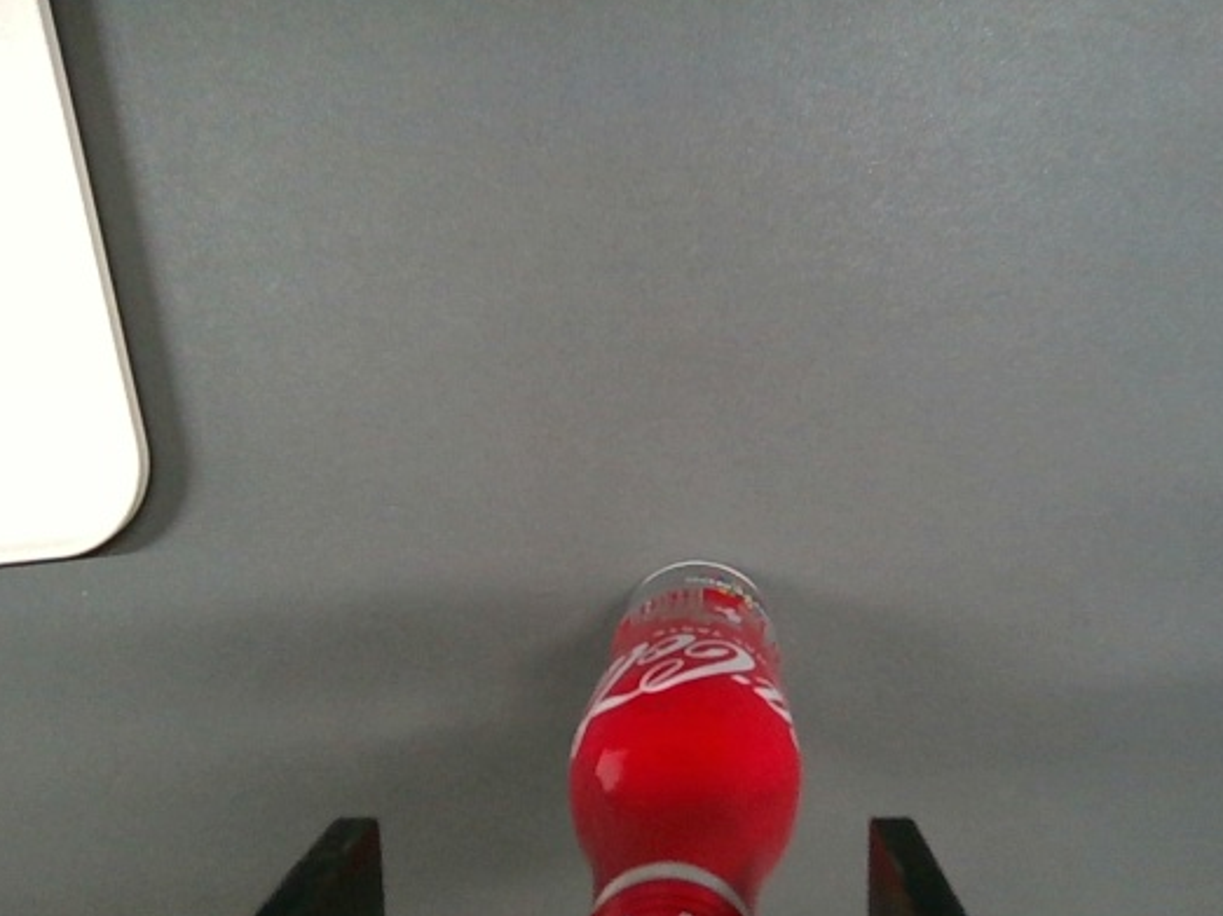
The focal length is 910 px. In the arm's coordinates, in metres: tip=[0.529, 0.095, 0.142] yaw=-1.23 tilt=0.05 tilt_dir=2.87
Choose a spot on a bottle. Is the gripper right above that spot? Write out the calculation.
Bottle: at (687, 776)
Spot straight below the gripper: (614, 840)
Offset right in the picture ~ 0.012 m
Offset up in the picture ~ 0.008 m
Picture right, in the arm's axes = (cos(yaw), sin(yaw)) = (cos(-1.23), sin(-1.23)) = (0.334, -0.942)
Picture up, in the arm's axes = (-sin(yaw), cos(yaw)) = (0.942, 0.334)
Move = offset right * picture right + offset up * picture up = 0.012 * (0.334, -0.942) + 0.008 * (0.942, 0.334) = (0.012, -0.009) m
Goal = tip + move = (0.529, 0.095) + (0.012, -0.009) = (0.541, 0.086) m
Distance to move = sqrt(0.012**2 + (-0.009)**2) = 0.015 m
Lined up (within 0.02 m)? 0.015 < 0.02, so yes
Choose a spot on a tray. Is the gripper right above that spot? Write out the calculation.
Tray: at (15, 319)
Spot straight below the gripper: (614, 840)
Offset right in the picture ~ -0.197 m
Offset up in the picture ~ 0.101 m
Picture right, in the arm's axes = (cos(yaw), sin(yaw)) = (cos(-1.23), sin(-1.23)) = (0.334, -0.942)
Picture up, in the arm's axes = (-sin(yaw), cos(yaw)) = (0.942, 0.334)
Move = offset right * picture right + offset up * picture up = -0.197 * (0.334, -0.942) + 0.101 * (0.942, 0.334) = (0.029, 0.219) m
Goal = tip + move = (0.529, 0.095) + (0.029, 0.219) = (0.558, 0.314) m
Distance to move = sqrt(0.029**2 + 0.219**2) = 0.221 m
Lined up (within 0.02 m)? 0.221 >= 0.02, so no
